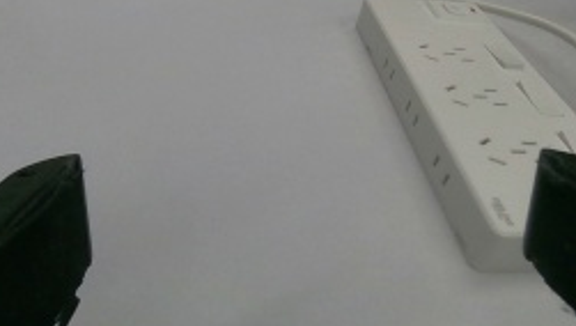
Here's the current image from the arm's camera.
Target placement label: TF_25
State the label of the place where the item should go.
TF_25
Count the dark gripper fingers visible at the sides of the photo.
There are two dark gripper fingers.
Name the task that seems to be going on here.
Handling a power strip
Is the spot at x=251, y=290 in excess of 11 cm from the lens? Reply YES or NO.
YES
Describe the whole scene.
A white power strip with several sockets and switches lies on a plain, pale grey surface at the right. A pale cord runs from its far end. Dark gripper fingers show at the left and right edges of the view.
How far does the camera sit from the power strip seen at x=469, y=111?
26.1 cm
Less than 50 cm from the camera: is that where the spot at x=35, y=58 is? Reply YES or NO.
YES
